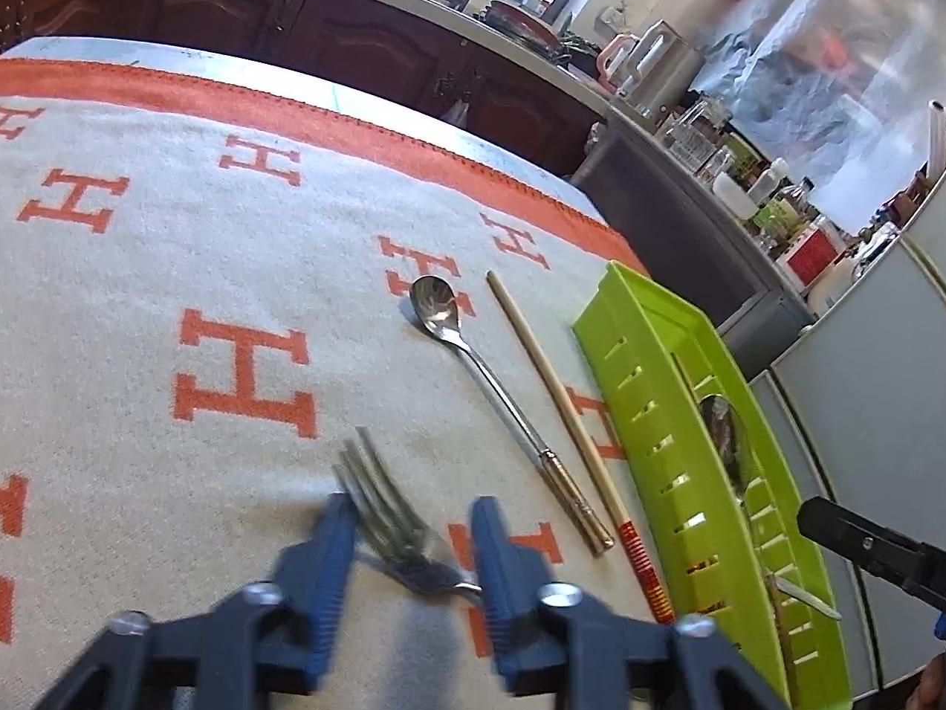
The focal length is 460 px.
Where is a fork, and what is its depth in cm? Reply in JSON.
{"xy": [416, 555], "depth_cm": 12.8}
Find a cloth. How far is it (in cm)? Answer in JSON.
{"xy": [119, 300], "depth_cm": 13.3}
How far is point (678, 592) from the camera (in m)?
0.17
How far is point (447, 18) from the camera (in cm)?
68.6
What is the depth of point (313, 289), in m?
0.18
